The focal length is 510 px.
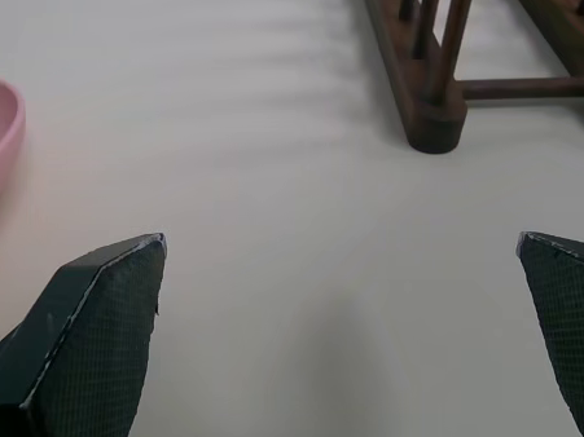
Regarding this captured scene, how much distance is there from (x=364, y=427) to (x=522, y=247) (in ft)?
0.226

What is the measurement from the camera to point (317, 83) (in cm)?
26.1

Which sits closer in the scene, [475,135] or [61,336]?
[61,336]

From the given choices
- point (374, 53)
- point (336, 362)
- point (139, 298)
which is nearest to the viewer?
point (139, 298)

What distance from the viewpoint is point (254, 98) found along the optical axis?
253mm

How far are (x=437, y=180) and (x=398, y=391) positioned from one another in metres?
0.096

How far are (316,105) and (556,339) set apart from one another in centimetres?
17.8

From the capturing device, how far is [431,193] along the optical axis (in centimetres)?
20.7

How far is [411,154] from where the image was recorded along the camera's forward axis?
0.732 ft

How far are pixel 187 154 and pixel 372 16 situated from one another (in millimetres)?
151

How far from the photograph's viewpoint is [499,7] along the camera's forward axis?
0.319 meters

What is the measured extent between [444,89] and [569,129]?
68mm

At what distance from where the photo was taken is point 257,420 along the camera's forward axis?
0.141 m

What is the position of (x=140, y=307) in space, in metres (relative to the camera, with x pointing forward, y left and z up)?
(0.088, 0.026, -0.015)

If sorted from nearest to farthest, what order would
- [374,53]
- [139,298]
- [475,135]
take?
1. [139,298]
2. [475,135]
3. [374,53]

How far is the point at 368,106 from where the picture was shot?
0.809 feet

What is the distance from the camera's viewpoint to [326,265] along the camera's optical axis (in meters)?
0.182

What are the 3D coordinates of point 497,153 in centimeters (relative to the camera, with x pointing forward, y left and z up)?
(22.3, -9.0, 2.9)

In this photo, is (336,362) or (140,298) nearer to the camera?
(140,298)

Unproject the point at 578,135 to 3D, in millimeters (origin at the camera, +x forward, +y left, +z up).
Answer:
(231, -131, 38)

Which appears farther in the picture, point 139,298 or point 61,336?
point 139,298

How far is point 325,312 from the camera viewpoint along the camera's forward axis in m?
0.169
